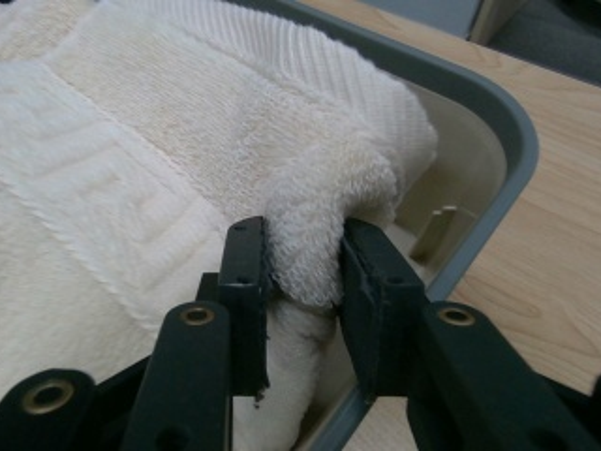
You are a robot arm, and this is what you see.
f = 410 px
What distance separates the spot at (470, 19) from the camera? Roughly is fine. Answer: ~119 cm
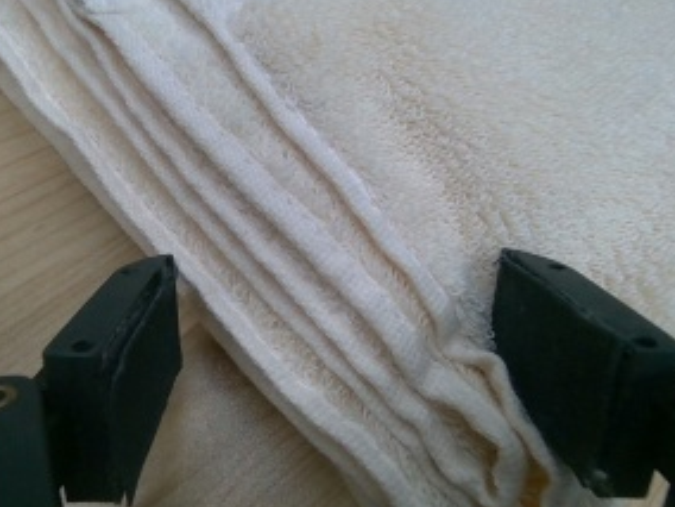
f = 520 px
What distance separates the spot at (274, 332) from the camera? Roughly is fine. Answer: ~9 cm
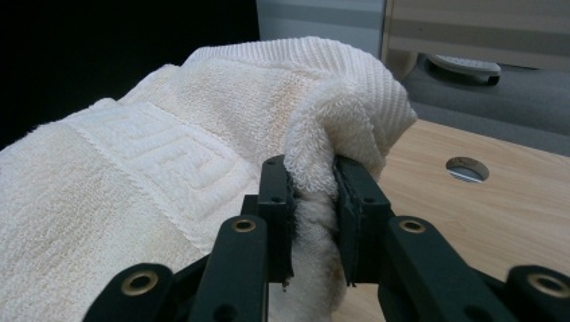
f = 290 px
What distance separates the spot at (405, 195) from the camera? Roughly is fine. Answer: ~35 cm
